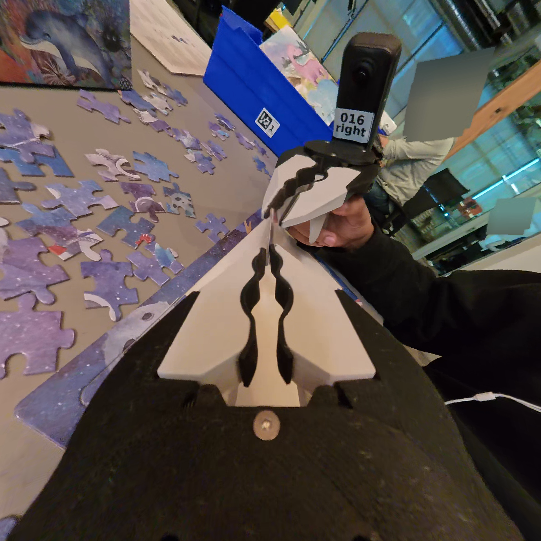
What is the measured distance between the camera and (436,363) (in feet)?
1.100

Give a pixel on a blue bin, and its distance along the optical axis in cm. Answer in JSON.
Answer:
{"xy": [252, 88], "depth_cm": 39.5}

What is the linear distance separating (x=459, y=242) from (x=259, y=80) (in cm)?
469.1

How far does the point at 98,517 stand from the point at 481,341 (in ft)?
1.352

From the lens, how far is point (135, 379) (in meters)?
0.063

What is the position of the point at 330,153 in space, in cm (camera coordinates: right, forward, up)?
(5.9, 22.2, 11.4)

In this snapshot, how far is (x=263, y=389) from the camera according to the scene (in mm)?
174

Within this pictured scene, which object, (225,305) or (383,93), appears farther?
(383,93)

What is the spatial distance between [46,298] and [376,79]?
283 mm

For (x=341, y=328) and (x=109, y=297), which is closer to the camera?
(x=341, y=328)

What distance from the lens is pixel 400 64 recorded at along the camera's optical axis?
4.451 m

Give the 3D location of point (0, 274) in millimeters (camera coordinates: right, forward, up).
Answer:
(-136, 114, -2)

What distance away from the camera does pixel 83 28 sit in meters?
0.192

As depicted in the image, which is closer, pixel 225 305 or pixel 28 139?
pixel 225 305

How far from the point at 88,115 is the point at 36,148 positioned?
7.3 centimetres

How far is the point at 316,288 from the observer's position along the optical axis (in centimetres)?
9.7

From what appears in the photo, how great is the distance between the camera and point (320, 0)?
425.0cm

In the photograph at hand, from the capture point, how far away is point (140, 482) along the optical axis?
0.138 feet
